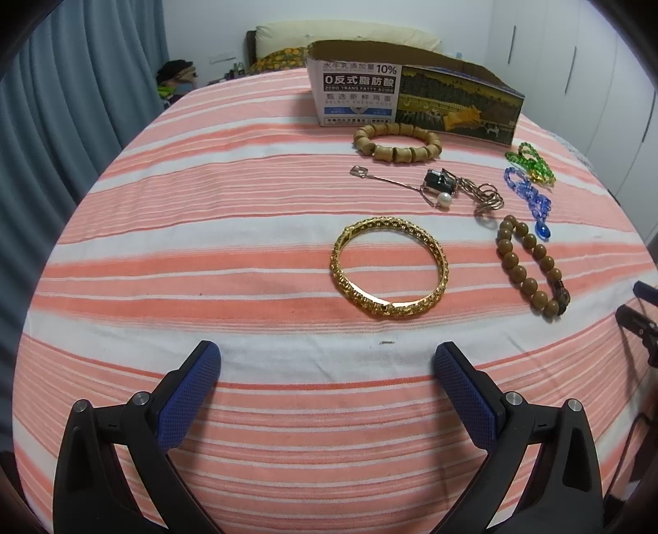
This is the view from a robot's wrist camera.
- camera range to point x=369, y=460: 8.2 centimetres.
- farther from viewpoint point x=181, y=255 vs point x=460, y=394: Point x=181, y=255.
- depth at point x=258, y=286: 13.2 centimetres.
